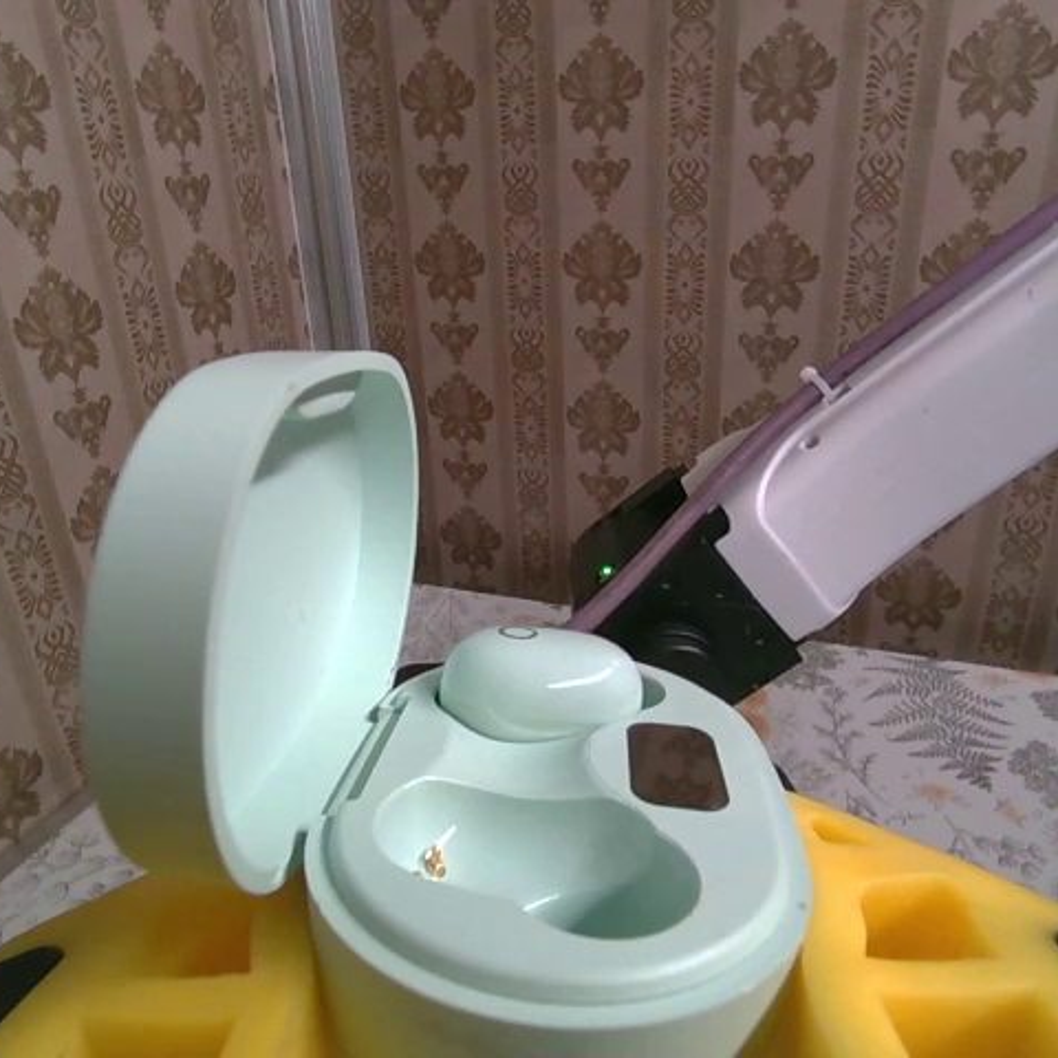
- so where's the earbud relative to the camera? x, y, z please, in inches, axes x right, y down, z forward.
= (-0.1, 0.6, 3.2)
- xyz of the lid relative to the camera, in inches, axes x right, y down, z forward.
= (-1.0, 0.1, 2.9)
